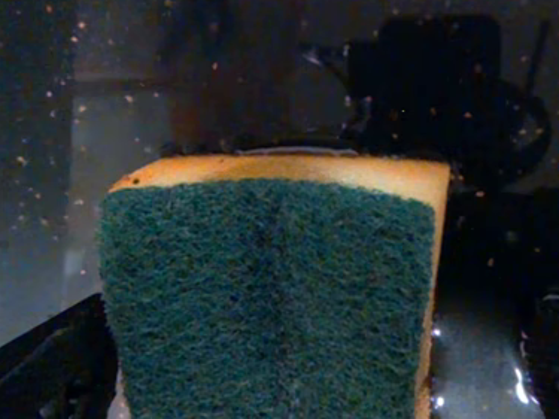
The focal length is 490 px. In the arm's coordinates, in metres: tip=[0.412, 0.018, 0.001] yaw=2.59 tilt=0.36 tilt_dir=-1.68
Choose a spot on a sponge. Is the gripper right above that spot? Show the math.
Sponge: pixel (267, 293)
Spot straight below the gripper: (317, 322)
Gap right in the image ~ -0.004 m
Gap up in the image ~ 0.014 m
Image right, in the arm's axes = (cos(yaw), sin(yaw)) = (cos(2.59), sin(2.59)) = (-0.852, 0.524)
Image up, in the arm's axes = (-sin(yaw), cos(yaw)) = (-0.524, -0.852)
Move = gap right * image right + gap up * image up = -0.004 * (-0.852, 0.524) + 0.014 * (-0.524, -0.852) = (-0.004, -0.014) m
Goal = tip + move = (0.412, 0.018) + (-0.004, -0.014) = (0.408, 0.004) m
Distance to move = sqrt((-0.004)**2 + (-0.014)**2) = 0.015 m
Lined up (within 0.02 m)? 0.015 < 0.02, so yes
